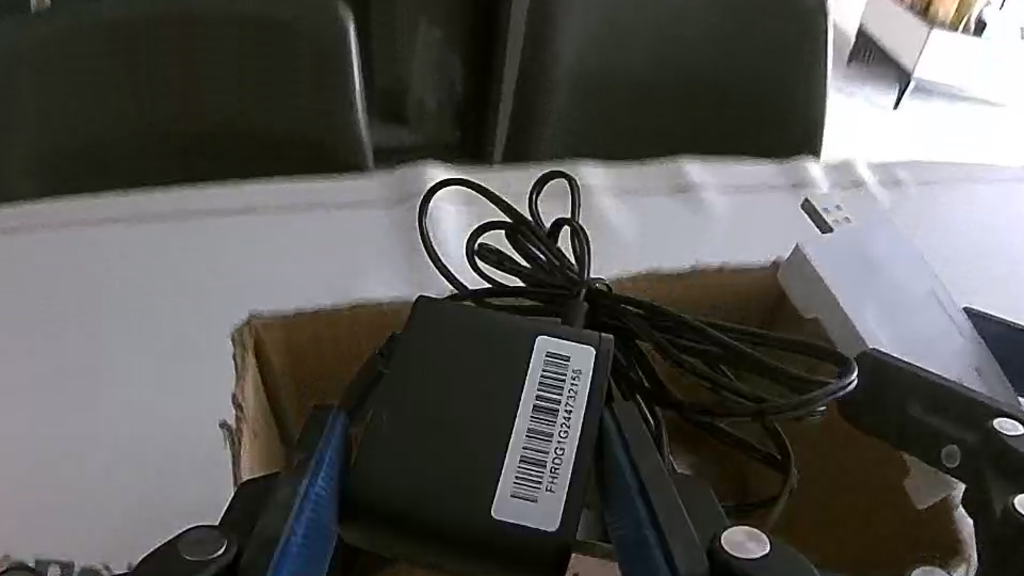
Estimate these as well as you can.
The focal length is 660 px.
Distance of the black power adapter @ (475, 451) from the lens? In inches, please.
It's 4.3 in away.
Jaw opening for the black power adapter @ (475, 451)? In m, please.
0.041 m wide.
